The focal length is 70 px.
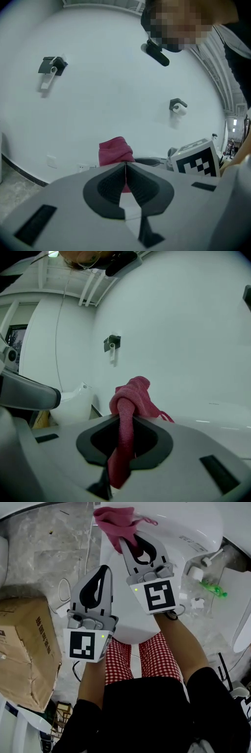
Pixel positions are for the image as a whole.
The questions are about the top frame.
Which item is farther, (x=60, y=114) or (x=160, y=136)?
(x=160, y=136)

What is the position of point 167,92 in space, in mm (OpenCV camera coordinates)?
(408, -328, 633)

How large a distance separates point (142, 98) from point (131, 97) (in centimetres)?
9.6

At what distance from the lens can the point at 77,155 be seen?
453 mm

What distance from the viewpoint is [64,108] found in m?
0.411

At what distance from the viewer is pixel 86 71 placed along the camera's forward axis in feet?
1.412

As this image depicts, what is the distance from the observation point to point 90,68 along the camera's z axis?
43.4 centimetres

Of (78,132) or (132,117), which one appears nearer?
(78,132)

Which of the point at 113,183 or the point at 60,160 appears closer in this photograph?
the point at 113,183

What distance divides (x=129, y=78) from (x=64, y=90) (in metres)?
0.481

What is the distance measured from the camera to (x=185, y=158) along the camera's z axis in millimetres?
87

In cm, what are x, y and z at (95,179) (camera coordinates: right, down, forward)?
(-2.9, 5.2, 6.0)

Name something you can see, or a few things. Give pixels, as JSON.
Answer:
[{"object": "pink cloth", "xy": [115, 150]}]

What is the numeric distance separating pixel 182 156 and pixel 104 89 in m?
0.542

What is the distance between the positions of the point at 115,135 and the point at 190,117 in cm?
95.6

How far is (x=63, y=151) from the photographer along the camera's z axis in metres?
0.424

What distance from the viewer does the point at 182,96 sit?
699 millimetres

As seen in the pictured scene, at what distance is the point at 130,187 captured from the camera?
9.1 cm
